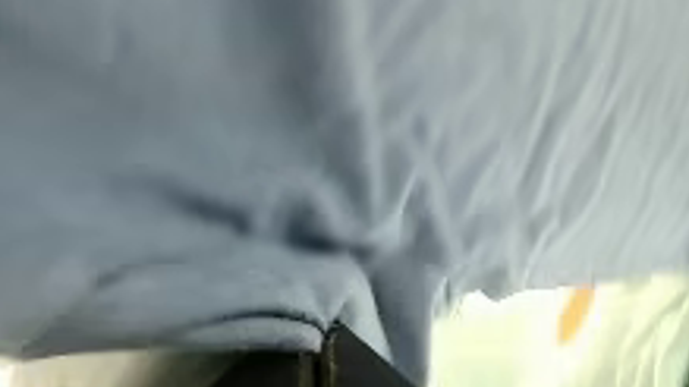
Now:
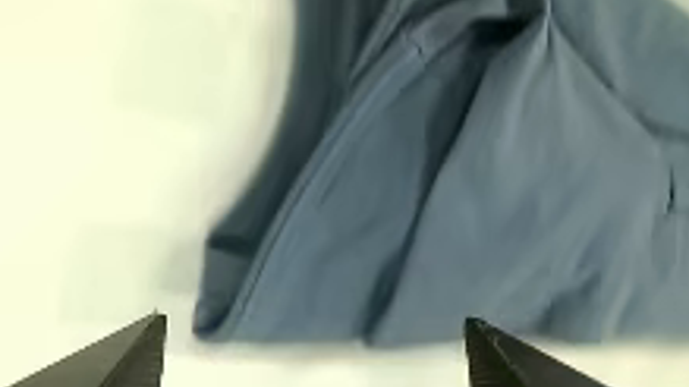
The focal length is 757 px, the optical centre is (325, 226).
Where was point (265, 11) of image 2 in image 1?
out of view
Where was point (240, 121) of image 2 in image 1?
out of view
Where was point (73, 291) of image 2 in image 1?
out of view
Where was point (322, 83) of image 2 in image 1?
out of view
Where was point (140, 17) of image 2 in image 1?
out of view
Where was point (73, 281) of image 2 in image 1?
out of view
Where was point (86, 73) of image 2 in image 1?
out of view
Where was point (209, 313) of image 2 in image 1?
out of view
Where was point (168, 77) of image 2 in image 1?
out of view
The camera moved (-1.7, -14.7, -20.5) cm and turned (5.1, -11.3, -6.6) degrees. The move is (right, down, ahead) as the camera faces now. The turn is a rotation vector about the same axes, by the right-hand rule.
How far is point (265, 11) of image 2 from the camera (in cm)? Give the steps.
Same point in image 1: out of view, so can't triangulate
Depth: about 26.8 cm
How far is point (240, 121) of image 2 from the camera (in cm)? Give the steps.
Same point in image 1: out of view, so can't triangulate
Depth: about 28.0 cm
